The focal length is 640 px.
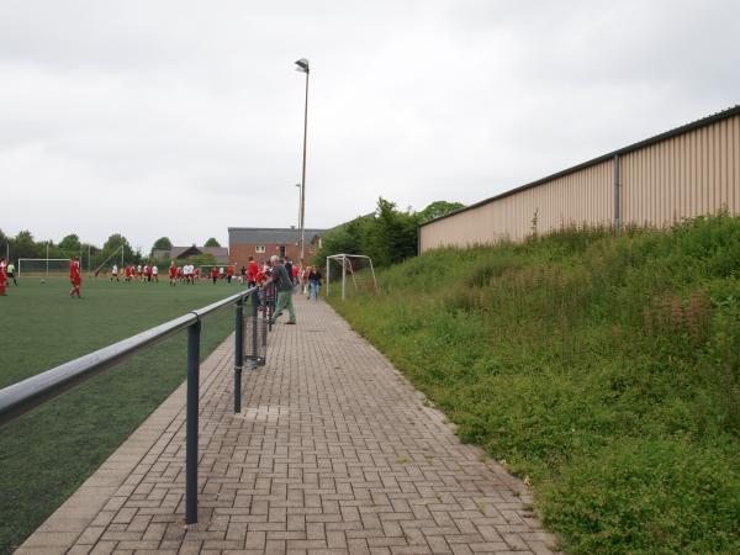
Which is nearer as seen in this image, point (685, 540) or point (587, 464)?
point (685, 540)

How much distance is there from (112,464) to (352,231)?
37838 mm

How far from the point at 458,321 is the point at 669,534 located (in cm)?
736

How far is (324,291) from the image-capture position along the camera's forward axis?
36.8m

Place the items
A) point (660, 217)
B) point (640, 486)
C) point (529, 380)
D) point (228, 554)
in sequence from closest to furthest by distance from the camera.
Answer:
point (228, 554)
point (640, 486)
point (529, 380)
point (660, 217)

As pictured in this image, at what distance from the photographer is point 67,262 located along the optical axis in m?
58.4

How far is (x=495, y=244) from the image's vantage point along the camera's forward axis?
19.9 m

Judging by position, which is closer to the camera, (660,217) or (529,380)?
(529,380)

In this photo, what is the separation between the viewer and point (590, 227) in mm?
14555

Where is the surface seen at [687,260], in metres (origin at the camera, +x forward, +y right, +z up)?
(8.66, 4.33, 0.23)

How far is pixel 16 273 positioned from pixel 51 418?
58.7m

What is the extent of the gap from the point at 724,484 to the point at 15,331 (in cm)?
1294

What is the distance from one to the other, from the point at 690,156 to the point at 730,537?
957cm

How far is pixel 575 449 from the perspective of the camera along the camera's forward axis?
477 cm

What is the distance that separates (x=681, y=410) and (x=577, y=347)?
2176 mm

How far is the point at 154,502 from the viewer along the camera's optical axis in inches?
149

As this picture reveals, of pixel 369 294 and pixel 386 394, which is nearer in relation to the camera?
pixel 386 394

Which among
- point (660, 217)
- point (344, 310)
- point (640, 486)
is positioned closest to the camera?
point (640, 486)

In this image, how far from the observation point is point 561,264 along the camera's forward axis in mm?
12352

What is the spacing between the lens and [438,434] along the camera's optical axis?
5551mm

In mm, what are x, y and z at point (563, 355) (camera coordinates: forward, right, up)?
(7355, 2233, -906)

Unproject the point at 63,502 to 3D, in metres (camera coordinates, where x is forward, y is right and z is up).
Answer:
(3.72, -1.79, -1.32)

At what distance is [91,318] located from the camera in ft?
53.8
